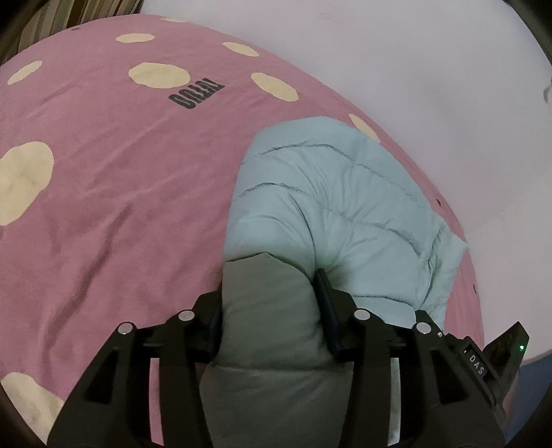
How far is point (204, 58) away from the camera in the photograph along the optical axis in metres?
0.326

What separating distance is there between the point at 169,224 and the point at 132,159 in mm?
76

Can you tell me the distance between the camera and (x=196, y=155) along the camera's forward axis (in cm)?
19.7

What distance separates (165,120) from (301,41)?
57.6 centimetres

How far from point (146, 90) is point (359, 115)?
55.2 centimetres

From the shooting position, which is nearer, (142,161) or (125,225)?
(125,225)

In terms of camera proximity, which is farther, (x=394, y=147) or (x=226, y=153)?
(x=394, y=147)

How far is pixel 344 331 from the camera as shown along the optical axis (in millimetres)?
73

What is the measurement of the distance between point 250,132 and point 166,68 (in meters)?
0.208

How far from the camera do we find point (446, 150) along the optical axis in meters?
0.549

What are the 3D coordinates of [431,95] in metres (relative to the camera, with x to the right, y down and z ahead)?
(0.505, -0.417, 0.453)

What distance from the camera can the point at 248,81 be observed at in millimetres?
339

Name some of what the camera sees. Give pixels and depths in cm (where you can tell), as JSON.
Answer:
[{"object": "pale blue quilted jacket", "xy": [331, 193]}, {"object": "pink bedspread", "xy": [114, 193], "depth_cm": 13.4}, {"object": "white wall", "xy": [414, 62]}]

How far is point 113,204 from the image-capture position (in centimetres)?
13.0

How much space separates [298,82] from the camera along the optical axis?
0.450 meters

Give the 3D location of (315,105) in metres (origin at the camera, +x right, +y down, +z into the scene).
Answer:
(0.088, -0.261, 0.412)

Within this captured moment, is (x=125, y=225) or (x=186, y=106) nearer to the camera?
(x=125, y=225)

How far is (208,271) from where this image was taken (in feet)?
0.493
